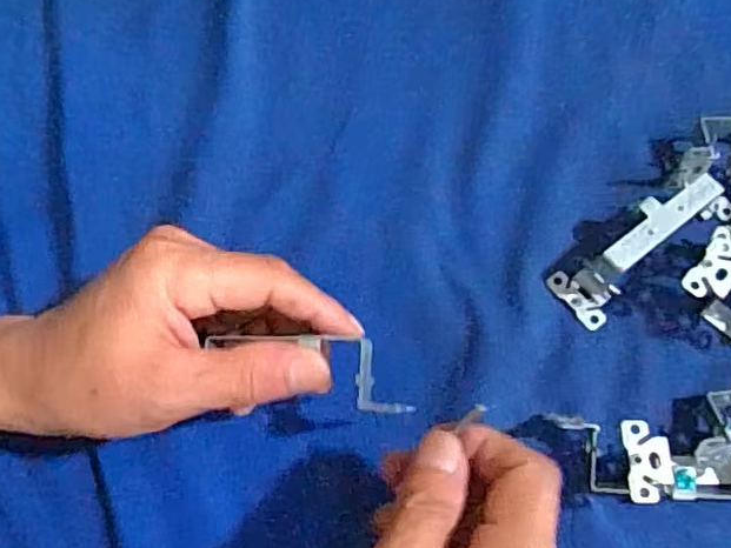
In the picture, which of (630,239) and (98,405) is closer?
(98,405)

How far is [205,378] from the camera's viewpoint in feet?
0.839

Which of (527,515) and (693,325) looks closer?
(527,515)

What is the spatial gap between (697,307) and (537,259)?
0.259 ft

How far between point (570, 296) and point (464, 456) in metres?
0.127

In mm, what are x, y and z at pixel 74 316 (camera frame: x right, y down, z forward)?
(-108, 16, 256)

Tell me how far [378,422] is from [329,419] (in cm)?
2.3

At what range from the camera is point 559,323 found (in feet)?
1.106

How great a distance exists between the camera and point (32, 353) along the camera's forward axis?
0.857ft

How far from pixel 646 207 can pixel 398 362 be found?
13.9 centimetres

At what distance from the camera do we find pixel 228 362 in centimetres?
25.9

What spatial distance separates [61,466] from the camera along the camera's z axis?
314mm

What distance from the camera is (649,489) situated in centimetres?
27.7

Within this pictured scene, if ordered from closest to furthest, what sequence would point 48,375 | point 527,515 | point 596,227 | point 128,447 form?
1. point 527,515
2. point 48,375
3. point 128,447
4. point 596,227

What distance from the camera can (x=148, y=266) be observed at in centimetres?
25.3

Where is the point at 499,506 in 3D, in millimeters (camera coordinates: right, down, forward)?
(44, 76, 225)

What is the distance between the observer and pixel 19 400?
262 mm

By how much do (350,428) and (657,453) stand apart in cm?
13.2

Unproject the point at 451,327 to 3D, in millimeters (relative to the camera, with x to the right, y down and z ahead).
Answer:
(42, 26, 340)

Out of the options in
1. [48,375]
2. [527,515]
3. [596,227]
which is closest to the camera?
[527,515]

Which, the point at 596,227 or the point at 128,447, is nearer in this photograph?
the point at 128,447

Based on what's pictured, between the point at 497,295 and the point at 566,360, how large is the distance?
0.045m

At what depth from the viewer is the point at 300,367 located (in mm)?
266
